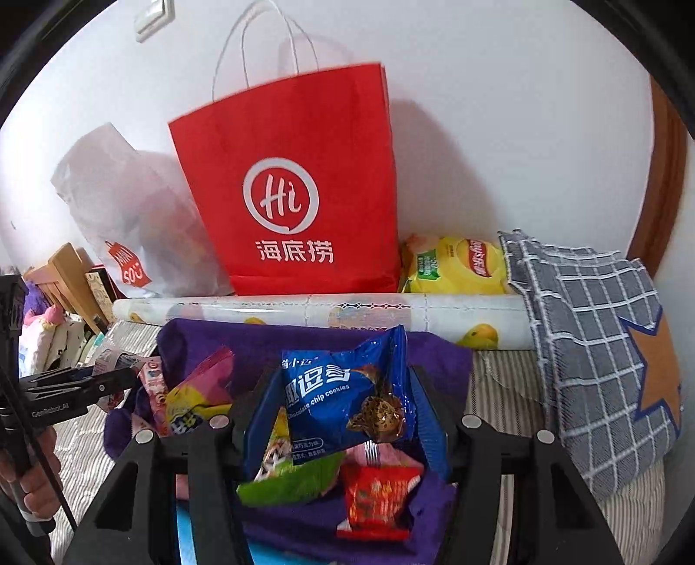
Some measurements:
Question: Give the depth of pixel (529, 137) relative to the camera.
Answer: about 9.1 in

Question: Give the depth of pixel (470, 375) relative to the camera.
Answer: about 9.8 in

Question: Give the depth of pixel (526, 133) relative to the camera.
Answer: about 9.0 in

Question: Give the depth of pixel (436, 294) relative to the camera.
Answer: about 10.7 in

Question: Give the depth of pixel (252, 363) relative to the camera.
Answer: about 11.3 in

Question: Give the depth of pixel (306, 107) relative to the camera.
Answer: about 6.9 in

